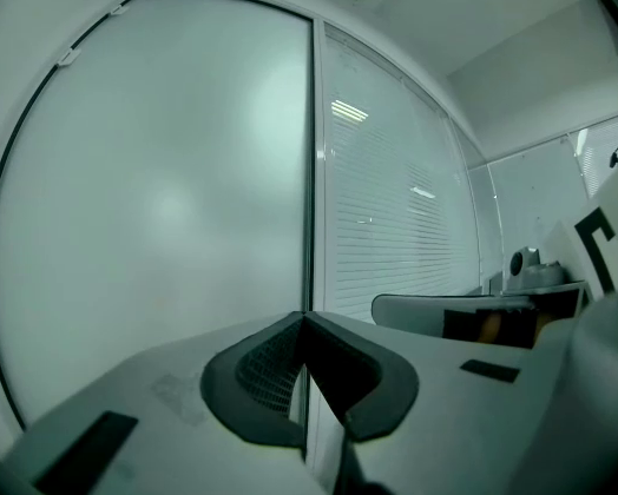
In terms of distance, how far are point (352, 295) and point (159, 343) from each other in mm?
451

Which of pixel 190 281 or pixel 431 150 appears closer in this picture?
pixel 190 281

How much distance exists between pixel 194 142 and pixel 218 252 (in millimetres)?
248

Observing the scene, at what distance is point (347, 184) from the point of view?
0.467 m

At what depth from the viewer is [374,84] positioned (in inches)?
23.04

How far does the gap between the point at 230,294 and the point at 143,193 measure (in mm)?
267

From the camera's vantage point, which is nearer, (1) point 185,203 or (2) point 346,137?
(1) point 185,203

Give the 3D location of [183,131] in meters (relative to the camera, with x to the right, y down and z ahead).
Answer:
(-0.274, -0.248, 0.285)

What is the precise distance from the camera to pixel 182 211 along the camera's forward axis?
294 mm

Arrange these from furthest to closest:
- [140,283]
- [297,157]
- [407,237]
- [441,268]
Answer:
[441,268], [407,237], [297,157], [140,283]

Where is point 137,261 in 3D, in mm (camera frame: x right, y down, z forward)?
(-320, 35, 254)

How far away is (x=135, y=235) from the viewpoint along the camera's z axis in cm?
25.1

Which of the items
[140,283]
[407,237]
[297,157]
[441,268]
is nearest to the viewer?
[140,283]

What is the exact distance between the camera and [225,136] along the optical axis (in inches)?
12.97

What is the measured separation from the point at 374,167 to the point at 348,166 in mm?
118

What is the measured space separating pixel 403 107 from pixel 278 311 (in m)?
1.048

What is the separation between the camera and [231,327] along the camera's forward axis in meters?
0.335

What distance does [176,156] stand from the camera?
283 mm

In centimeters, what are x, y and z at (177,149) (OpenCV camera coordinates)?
(-27.6, -20.1, 28.2)

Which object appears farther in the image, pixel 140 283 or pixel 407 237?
pixel 407 237

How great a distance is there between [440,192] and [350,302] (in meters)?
0.761

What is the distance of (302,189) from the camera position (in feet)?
1.367

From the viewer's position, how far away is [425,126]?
0.777m
